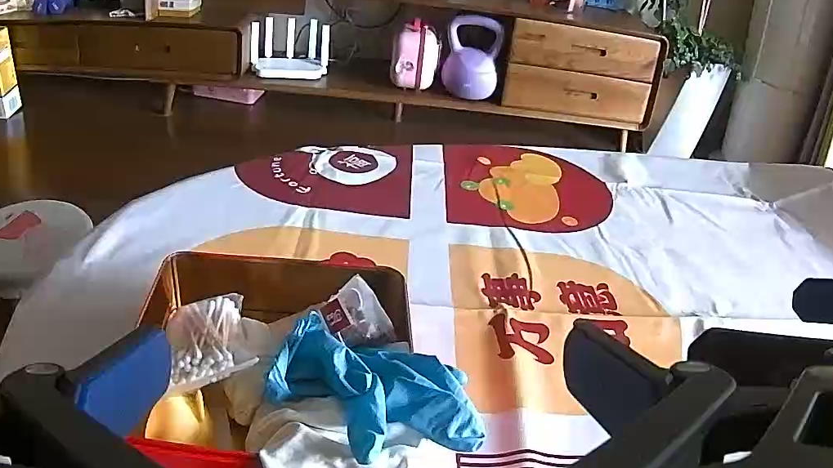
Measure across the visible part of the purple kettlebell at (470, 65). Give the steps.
Real size ≈ 27.2 cm
Edges: (466, 99), (477, 15)
Apparent size = √((477 - 466)² + (99 - 15)²) = 85 px
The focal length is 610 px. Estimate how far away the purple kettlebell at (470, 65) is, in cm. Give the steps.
Depth = focal length · real size / apparent size = 610 · 27.2 / 85 = 195.2 cm
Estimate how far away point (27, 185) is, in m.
1.58
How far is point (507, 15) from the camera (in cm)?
181.1
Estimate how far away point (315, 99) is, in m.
2.21
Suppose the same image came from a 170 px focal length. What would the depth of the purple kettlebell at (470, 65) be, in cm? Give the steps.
Depth = focal length · real size / apparent size = 170 · 27.2 / 85 = 54.4 cm
